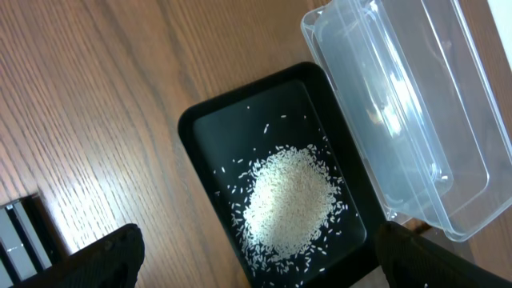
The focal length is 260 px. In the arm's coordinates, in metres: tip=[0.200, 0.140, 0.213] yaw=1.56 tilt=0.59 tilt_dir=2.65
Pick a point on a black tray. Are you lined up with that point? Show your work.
Black tray: at (221, 126)
Spot straight below the gripper: (203, 184)
Gap right in the image ≈ 0.020 m
Gap up in the image ≈ 0.067 m
Image right, in the arm's axes = (cos(yaw), sin(yaw)) = (cos(1.56), sin(1.56)) = (0.011, 1.000)
Image up, in the arm's axes = (-sin(yaw), cos(yaw)) = (-1.000, 0.011)
Move = gap right × image right + gap up × image up = 0.020 × (0.011, 1.000) + 0.067 × (-1.000, 0.011) = (-0.067, 0.021) m
Target = tip + move = (0.200, 0.140) + (-0.067, 0.021) = (0.133, 0.161) m
Distance to move = √((-0.067)² + 0.021²) = 0.070 m
Lined up (within 0.02 m)? 0.070 ≥ 0.02, so no
